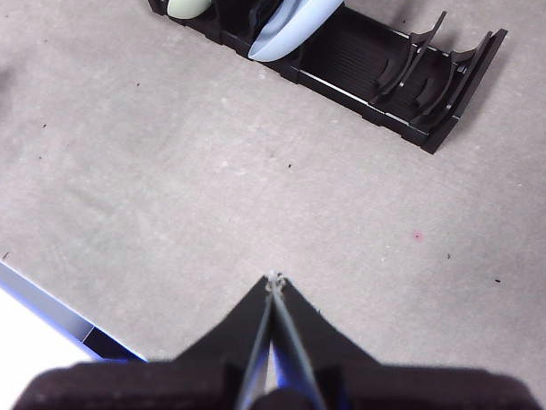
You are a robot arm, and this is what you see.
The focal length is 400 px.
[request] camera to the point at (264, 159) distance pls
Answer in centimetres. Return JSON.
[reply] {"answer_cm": 47.0}
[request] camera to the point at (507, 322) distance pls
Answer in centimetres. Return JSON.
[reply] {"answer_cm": 40.5}
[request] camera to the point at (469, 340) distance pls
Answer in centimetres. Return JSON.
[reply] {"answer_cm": 40.2}
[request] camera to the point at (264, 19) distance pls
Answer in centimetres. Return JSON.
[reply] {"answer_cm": 46.0}
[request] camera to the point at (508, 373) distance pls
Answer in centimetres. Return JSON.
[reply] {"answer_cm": 39.2}
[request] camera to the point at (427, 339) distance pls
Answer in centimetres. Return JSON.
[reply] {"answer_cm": 40.5}
